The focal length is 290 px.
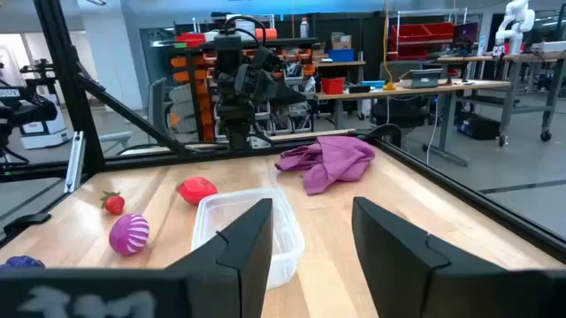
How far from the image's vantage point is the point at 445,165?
111.07 inches

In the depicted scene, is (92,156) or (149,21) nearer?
(92,156)

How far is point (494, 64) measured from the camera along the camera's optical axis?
3.446 m

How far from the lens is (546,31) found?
3.327 m

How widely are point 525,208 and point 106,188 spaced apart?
8.285 ft

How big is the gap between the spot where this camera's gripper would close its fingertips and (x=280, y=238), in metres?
0.297

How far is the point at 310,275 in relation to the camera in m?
0.335

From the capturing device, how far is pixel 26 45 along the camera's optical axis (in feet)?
13.484

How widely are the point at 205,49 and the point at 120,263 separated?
232.5cm

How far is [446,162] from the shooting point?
2896 mm

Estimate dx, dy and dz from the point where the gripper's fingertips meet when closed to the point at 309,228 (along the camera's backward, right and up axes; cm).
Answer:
(-31.9, 2.7, -8.4)

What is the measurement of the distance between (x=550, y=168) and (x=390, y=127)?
9.304ft

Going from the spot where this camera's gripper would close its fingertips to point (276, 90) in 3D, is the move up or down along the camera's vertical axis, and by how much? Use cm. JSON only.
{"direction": "up", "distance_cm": 16.0}

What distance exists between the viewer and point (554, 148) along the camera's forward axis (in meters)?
3.055

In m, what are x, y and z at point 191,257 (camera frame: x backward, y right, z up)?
(-0.062, -0.020, -0.021)

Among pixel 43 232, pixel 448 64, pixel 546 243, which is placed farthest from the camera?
pixel 448 64

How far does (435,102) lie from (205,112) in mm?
2503

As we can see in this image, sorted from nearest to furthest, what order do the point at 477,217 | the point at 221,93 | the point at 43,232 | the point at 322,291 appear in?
the point at 322,291 → the point at 477,217 → the point at 43,232 → the point at 221,93

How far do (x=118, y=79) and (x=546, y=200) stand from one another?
560.4 cm

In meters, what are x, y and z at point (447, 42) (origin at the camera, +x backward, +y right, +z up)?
(-4.998, 2.897, 2.078)

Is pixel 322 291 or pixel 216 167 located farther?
pixel 216 167

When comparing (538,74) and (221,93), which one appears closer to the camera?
(221,93)

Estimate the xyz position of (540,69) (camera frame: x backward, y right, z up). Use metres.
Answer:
(-4.372, 3.973, 1.409)

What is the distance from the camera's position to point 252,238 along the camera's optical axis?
71mm

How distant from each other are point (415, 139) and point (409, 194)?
129.51 inches

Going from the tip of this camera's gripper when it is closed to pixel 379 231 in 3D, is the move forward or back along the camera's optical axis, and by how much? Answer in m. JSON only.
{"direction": "back", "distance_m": 0.030}

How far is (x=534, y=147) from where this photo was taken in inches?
124.36
